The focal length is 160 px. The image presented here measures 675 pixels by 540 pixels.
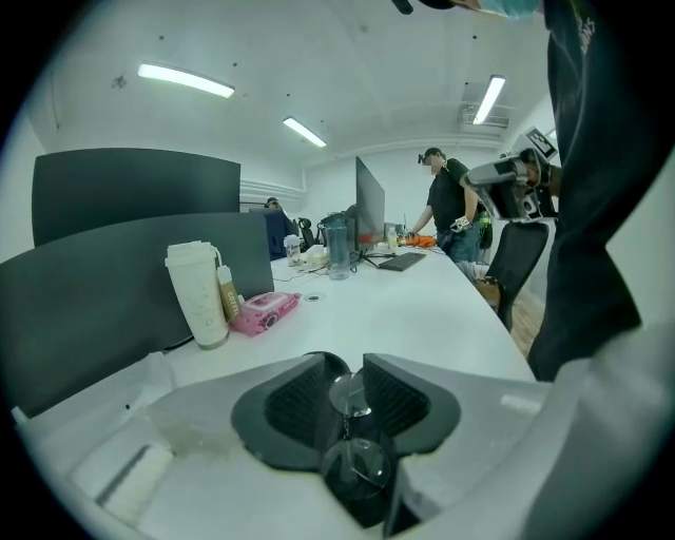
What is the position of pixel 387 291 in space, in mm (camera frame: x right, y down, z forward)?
(138, 53, 478)

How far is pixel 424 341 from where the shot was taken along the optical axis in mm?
251

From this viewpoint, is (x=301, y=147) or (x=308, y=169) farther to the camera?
(x=308, y=169)

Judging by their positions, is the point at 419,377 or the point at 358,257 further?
the point at 358,257

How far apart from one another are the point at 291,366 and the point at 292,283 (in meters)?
0.551

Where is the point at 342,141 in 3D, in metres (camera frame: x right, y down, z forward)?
(-0.014, -3.270, 3.257)

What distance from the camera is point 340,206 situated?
370.4cm

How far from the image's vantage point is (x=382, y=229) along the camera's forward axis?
106.8 centimetres

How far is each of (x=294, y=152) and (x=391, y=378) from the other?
481.7 centimetres

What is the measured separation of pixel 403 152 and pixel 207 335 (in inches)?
161.54

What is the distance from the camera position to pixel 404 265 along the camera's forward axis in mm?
729

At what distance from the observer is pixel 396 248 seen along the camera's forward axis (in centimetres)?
117.6

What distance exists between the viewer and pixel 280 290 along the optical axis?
0.534 metres

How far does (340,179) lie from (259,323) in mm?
4051

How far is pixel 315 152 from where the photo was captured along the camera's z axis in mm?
3530

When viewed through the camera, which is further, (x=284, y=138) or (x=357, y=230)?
(x=284, y=138)

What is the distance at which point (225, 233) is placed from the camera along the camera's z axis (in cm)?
30.4

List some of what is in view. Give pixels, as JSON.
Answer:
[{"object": "glasses", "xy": [357, 461]}]
